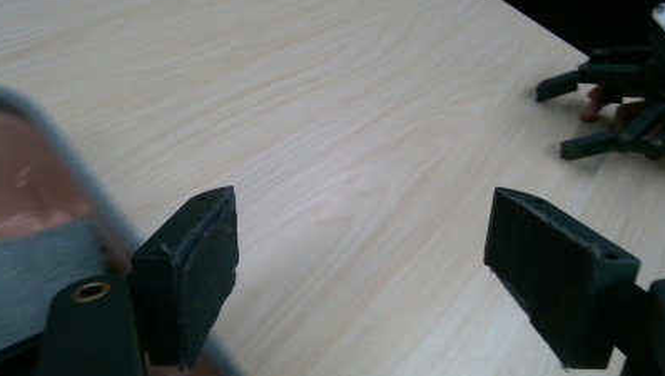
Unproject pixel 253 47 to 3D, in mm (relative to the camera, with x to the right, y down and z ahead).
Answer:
(-72, -128, 329)

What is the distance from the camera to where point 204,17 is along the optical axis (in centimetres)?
33.6

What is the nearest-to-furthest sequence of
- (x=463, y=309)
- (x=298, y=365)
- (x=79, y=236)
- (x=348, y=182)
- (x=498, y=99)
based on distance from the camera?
(x=79, y=236), (x=298, y=365), (x=463, y=309), (x=348, y=182), (x=498, y=99)

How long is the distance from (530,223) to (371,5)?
0.40 meters

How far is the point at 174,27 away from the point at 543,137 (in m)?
0.37

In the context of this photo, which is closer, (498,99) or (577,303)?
(577,303)

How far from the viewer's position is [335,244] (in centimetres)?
24.1

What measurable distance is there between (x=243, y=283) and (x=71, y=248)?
3.48 inches

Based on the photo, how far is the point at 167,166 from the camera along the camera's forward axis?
241 mm

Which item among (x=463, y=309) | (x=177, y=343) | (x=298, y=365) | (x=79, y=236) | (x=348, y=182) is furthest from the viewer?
(x=348, y=182)

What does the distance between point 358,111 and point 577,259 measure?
261 millimetres

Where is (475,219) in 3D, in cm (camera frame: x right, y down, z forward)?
(11.1, 2.5, 28.2)

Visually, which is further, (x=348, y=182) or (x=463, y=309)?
(x=348, y=182)

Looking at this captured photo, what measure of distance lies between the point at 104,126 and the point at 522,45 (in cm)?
47.3

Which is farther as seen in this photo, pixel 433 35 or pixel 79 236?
pixel 433 35

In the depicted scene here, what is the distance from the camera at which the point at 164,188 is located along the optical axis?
0.23 meters

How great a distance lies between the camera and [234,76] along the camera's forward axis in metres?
0.30

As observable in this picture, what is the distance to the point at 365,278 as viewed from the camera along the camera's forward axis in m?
0.23

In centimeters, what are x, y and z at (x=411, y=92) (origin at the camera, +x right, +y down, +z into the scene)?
(7.7, -9.2, 35.1)

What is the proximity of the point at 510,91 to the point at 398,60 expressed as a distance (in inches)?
5.18

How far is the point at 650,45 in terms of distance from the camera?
343 mm

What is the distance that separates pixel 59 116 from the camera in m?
0.24

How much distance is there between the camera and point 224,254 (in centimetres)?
9.0
